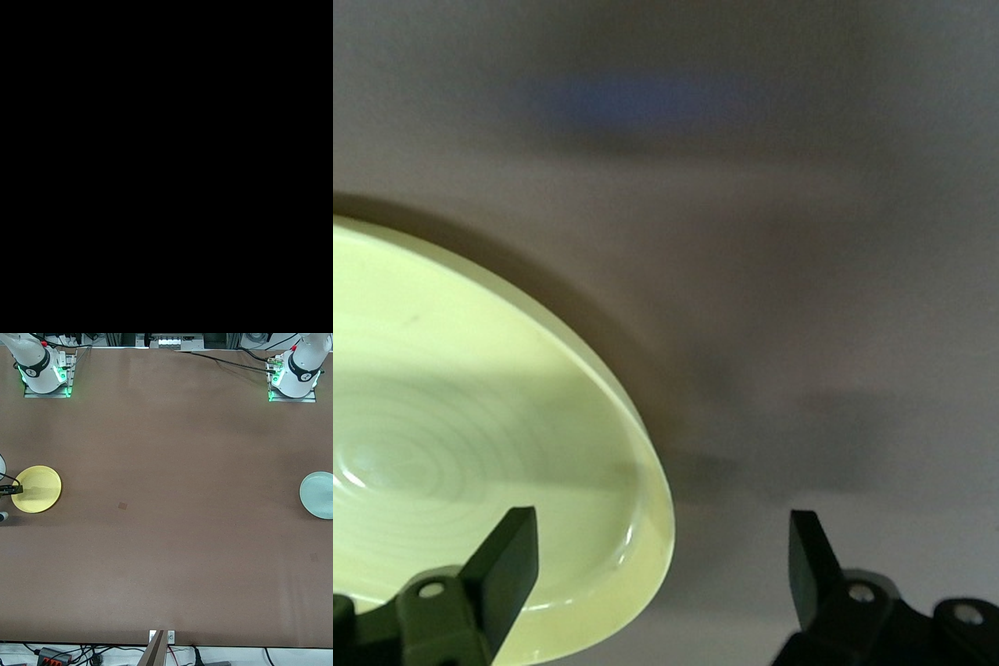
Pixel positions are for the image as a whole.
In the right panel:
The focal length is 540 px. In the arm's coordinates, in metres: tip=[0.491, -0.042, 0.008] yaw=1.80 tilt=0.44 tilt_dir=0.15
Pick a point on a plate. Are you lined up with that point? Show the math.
Plate: pixel (408, 444)
Going straight down, the gripper lands at: (667, 525)
Error right in the image ~ -0.080 m
Error up in the image ~ 0.023 m
Image right, in the arm's axes = (cos(yaw), sin(yaw)) = (cos(1.80), sin(1.80)) = (-0.227, 0.974)
Image up, in the arm's axes = (-sin(yaw), cos(yaw)) = (-0.974, -0.227)
Move = error right * image right + error up * image up = -0.080 * (-0.227, 0.974) + 0.023 * (-0.974, -0.227) = (-0.004, -0.083) m
Target = tip + move = (0.491, -0.042) + (-0.004, -0.083) = (0.487, -0.125) m
Distance to move = sqrt((-0.004)**2 + (-0.083)**2) = 0.083 m
Lined up (within 0.02 m)? 0.083 >= 0.02, so no
